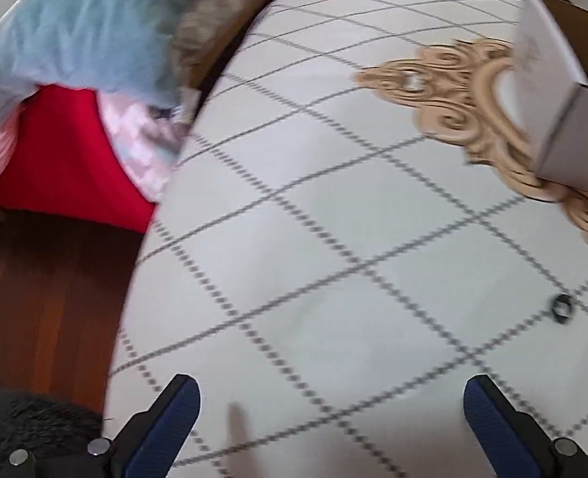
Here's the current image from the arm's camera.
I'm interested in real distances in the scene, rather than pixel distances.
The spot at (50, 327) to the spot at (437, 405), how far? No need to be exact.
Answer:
Roughly 108 cm.
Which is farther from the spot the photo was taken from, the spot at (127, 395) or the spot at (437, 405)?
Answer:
The spot at (127, 395).
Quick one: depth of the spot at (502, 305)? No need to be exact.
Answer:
Roughly 12 cm.
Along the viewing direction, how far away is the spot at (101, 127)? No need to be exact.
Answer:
Roughly 34 cm.
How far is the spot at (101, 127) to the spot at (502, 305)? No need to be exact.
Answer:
Roughly 43 cm.
